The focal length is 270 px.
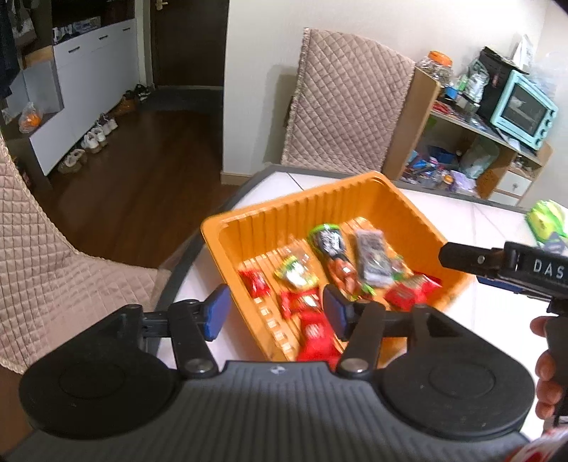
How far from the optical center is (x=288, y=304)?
0.281 meters

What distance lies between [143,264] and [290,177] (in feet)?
3.133

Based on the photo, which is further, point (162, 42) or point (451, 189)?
point (162, 42)

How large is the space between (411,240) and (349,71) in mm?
762

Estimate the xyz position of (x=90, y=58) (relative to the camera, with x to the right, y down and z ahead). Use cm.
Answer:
(-145.9, -129.4, 136.0)

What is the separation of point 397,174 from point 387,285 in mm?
799

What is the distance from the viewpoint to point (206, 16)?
1.887 m

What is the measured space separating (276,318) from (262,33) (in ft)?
3.644

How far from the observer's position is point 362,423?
4.0cm

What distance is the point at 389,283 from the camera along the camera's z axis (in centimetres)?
30.8

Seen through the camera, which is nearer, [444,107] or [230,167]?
[444,107]

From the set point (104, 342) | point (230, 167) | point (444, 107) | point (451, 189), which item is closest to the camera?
point (104, 342)

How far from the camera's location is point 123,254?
1.121 m

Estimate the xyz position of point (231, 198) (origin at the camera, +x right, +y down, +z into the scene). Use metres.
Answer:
(-0.070, -0.040, 0.397)

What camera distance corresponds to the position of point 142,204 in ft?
4.411

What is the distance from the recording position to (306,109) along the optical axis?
36.63 inches

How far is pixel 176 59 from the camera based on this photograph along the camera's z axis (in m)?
2.237

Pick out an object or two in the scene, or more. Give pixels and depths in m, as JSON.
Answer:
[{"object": "snacks", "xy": [334, 270], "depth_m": 0.306}, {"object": "orange tray", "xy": [269, 217], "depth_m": 0.304}]
